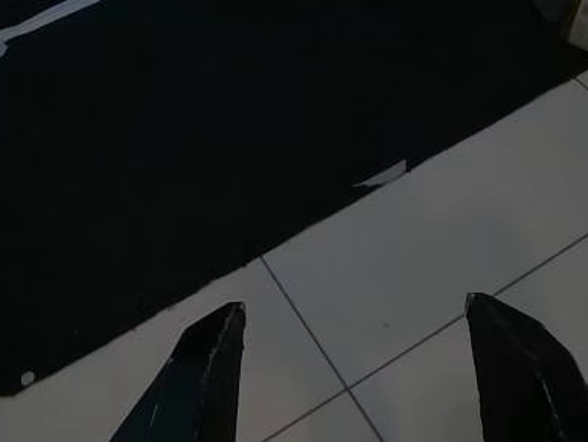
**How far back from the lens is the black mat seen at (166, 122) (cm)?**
Approx. 97.5 cm

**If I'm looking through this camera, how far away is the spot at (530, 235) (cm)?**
Approx. 83.0 cm

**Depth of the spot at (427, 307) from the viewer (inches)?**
Approx. 31.1 in

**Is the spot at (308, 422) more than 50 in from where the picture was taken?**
No

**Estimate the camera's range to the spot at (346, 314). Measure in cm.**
Approx. 79.4 cm

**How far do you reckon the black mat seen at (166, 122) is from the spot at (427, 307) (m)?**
Approx. 0.484 m

